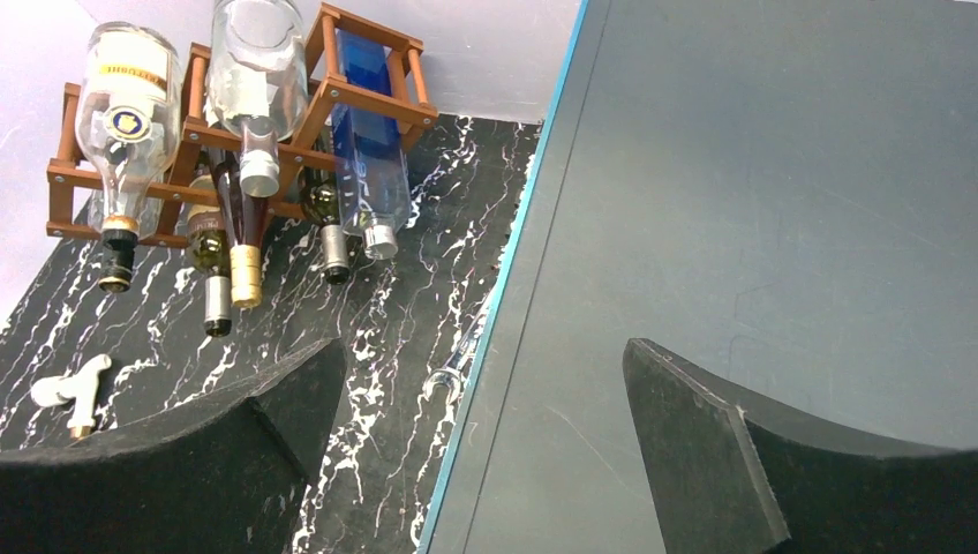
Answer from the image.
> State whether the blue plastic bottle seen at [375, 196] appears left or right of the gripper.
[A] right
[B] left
B
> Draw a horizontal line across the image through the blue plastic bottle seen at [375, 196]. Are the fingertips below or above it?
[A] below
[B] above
A
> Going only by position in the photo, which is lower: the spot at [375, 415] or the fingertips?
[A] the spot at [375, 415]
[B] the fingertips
A
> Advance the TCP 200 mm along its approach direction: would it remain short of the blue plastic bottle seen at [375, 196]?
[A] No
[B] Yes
B
